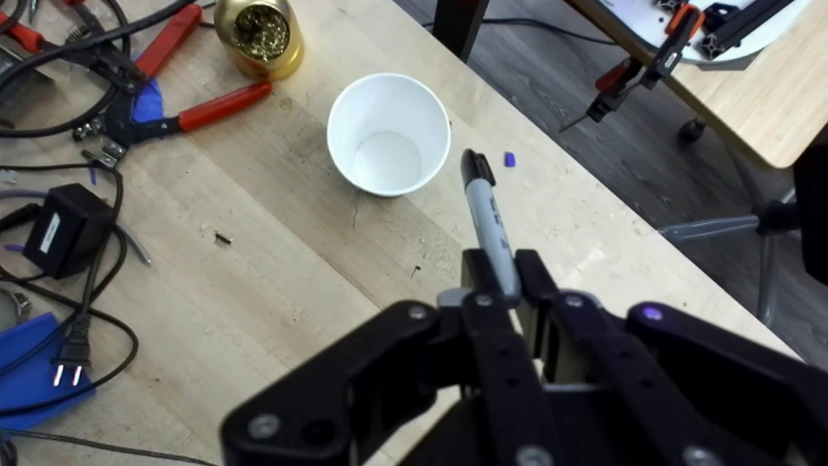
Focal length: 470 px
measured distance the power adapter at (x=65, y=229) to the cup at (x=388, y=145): 27.2 cm.
